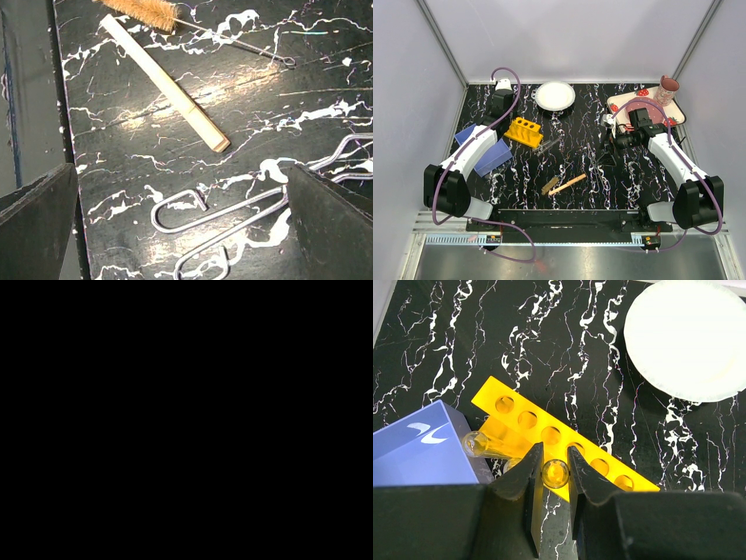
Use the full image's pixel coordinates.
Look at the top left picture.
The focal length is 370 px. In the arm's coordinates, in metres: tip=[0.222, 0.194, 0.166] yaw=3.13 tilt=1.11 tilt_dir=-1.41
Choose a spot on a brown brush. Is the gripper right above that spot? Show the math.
Brown brush: at (137, 4)
Where the gripper would land: (250, 189)
Error right in the image ≈ -0.094 m
Error up in the image ≈ 0.169 m
Image right, in the arm's axes = (cos(yaw), sin(yaw)) = (cos(3.13), sin(3.13)) = (-1.000, 0.012)
Image up, in the arm's axes = (-sin(yaw), cos(yaw)) = (-0.012, -1.000)
Move = error right · image right + error up · image up = -0.094 · (-1.000, 0.012) + 0.169 · (-0.012, -1.000) = (0.092, -0.170) m
Goal = tip + move = (0.222, 0.194) + (0.092, -0.170) = (0.314, 0.024) m
Distance to move = √(0.092² + (-0.170)²) = 0.193 m
Lined up (within 0.02 m)? 0.193 ≥ 0.02, so no
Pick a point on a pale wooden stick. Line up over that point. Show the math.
Pale wooden stick: at (163, 83)
Where the gripper would land: (250, 189)
Error right in the image ≈ -0.069 m
Error up in the image ≈ 0.090 m
Image right, in the arm's axes = (cos(yaw), sin(yaw)) = (cos(3.13), sin(3.13)) = (-1.000, 0.012)
Image up, in the arm's axes = (-sin(yaw), cos(yaw)) = (-0.012, -1.000)
Move = error right · image right + error up · image up = -0.069 · (-1.000, 0.012) + 0.090 · (-0.012, -1.000) = (0.068, -0.091) m
Goal = tip + move = (0.222, 0.194) + (0.068, -0.091) = (0.290, 0.103) m
Distance to move = √(0.068² + (-0.091)²) = 0.114 m
Already lined up (within 0.02 m)? 0.114 ≥ 0.02, so no
